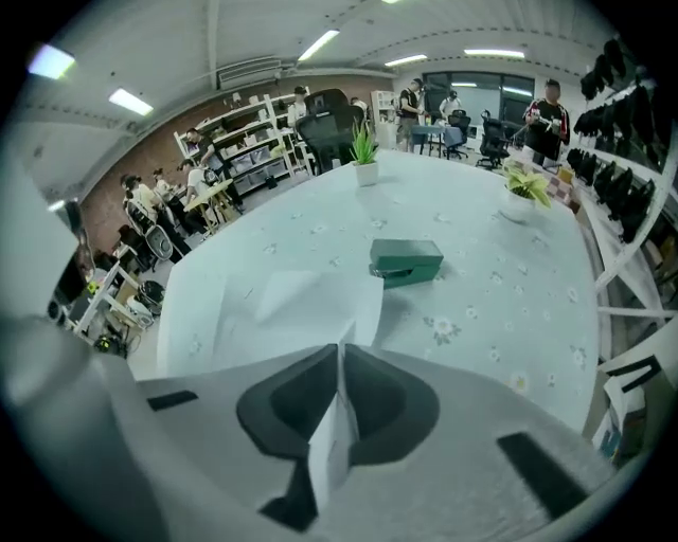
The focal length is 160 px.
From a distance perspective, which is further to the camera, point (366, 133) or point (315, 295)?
point (366, 133)

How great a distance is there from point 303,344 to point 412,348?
0.296 ft

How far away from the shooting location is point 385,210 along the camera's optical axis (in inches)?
9.52

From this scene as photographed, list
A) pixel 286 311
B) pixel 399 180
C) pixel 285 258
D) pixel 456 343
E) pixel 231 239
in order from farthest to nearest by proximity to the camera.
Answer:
pixel 399 180 > pixel 231 239 > pixel 285 258 > pixel 286 311 > pixel 456 343

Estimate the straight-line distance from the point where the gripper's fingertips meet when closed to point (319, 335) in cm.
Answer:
2.9

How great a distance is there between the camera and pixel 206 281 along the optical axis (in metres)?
0.21

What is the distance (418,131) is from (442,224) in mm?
3549

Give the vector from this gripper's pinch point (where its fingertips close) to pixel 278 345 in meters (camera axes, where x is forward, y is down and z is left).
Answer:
(0.025, 0.021, 0.051)

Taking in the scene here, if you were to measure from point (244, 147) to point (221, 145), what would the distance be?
20.07 inches

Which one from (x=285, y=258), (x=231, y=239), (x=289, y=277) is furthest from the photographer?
(x=231, y=239)

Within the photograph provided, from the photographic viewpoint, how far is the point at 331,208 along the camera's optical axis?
10.98 inches

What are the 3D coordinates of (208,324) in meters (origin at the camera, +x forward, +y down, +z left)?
(0.154, 0.073, 0.162)

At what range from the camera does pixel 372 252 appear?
0.13 metres

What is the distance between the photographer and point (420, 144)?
261.1 centimetres

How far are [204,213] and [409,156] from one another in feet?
6.43

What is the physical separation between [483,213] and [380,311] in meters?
0.24

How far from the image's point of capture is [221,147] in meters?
2.51

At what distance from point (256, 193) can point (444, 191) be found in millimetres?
4117

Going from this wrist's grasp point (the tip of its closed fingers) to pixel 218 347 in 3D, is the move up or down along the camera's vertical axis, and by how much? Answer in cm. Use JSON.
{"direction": "down", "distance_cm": 3.4}

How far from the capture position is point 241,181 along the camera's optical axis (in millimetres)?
3070

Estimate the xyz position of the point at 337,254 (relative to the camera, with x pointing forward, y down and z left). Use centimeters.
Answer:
(19.1, -1.3, 0.4)

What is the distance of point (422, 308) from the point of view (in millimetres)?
126

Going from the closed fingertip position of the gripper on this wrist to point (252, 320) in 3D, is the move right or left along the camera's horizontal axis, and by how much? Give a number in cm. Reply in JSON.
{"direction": "left", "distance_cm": 8.5}

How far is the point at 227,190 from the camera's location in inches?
101.64

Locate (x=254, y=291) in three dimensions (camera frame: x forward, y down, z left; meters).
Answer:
(0.176, 0.032, 0.104)

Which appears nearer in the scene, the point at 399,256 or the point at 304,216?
the point at 399,256
